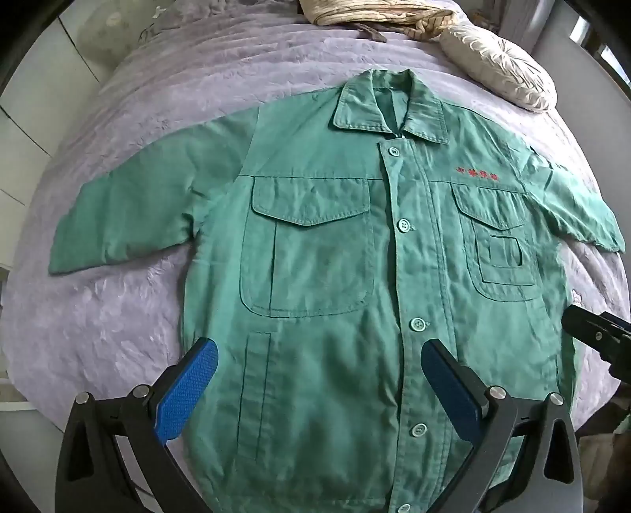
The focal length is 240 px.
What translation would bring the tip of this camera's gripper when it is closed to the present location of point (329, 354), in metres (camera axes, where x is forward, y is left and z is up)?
(0.065, -0.010, -0.038)

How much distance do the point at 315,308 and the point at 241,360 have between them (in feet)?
0.27

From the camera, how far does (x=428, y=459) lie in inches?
5.64

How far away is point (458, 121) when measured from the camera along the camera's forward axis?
0.882ft

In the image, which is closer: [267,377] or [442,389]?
[442,389]

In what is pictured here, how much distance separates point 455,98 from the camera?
31.0 centimetres

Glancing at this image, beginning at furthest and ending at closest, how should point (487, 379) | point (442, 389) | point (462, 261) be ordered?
point (462, 261), point (487, 379), point (442, 389)

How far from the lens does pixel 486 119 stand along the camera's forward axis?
0.888 ft

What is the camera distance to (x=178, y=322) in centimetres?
22.0

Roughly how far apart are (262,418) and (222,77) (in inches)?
24.08

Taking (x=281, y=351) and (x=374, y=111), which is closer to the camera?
(x=281, y=351)

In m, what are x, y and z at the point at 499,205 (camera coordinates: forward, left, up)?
(0.229, -0.221, 0.076)

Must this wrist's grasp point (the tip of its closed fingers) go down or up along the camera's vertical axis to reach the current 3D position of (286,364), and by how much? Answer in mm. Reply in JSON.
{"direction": "down", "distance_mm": 48}

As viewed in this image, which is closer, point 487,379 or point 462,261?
point 487,379

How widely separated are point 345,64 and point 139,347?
619mm

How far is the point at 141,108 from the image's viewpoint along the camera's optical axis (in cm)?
38.5

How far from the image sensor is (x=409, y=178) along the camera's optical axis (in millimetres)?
244

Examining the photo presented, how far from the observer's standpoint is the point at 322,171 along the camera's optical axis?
259 mm

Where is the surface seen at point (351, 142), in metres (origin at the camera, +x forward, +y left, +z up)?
(0.271, -0.043, 0.155)

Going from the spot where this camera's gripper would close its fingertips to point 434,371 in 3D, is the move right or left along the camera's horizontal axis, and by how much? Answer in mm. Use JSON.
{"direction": "right", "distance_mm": 52}

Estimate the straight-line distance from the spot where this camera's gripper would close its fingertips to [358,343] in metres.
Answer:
0.08

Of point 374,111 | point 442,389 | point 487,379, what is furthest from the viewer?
point 374,111

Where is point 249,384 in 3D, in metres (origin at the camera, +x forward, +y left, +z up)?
(0.192, 0.060, -0.104)

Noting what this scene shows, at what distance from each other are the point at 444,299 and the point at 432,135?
212mm

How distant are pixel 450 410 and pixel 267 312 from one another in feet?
0.56

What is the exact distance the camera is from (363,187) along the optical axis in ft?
0.81

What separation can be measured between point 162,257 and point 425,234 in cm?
28.9
